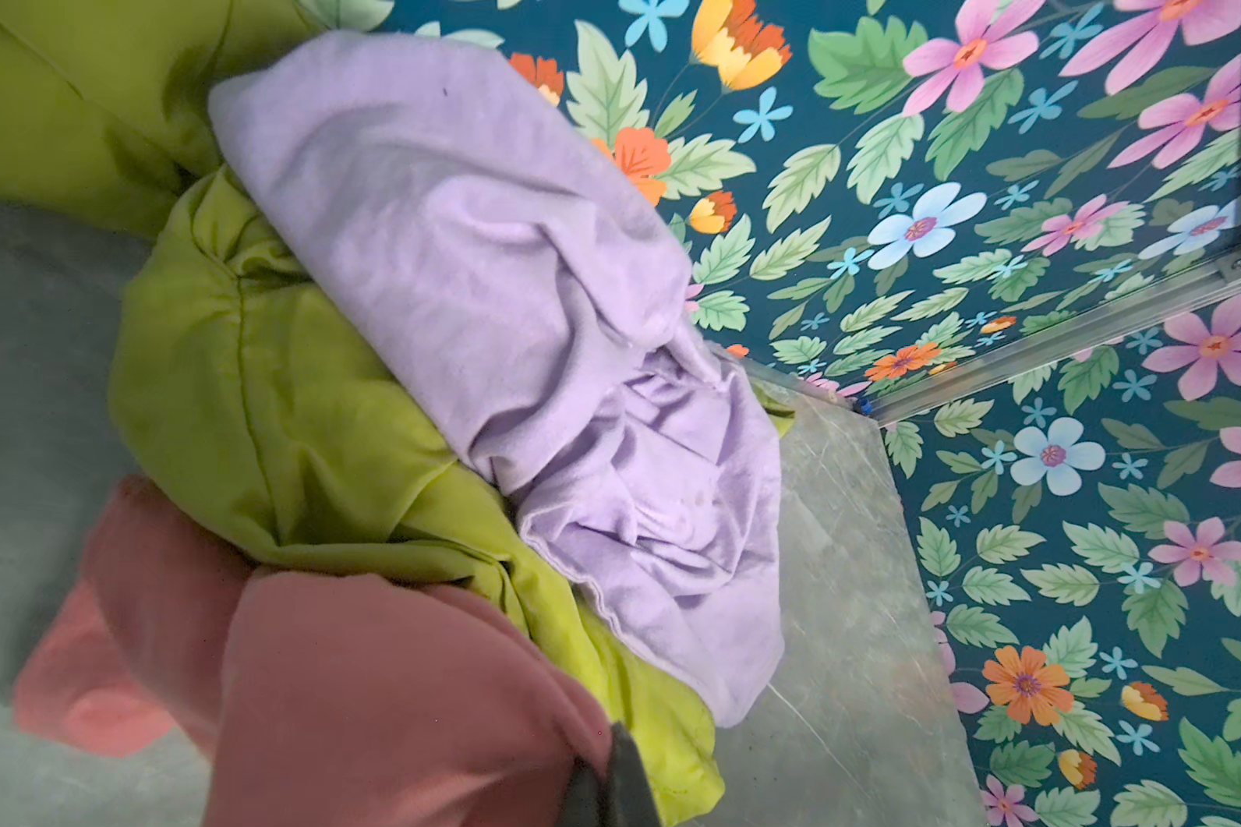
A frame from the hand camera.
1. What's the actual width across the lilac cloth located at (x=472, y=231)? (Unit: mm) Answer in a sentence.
I'd estimate 113 mm.
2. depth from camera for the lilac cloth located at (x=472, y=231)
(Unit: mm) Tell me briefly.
Roughly 164 mm.
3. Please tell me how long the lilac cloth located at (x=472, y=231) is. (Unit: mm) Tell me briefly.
337 mm, roughly.
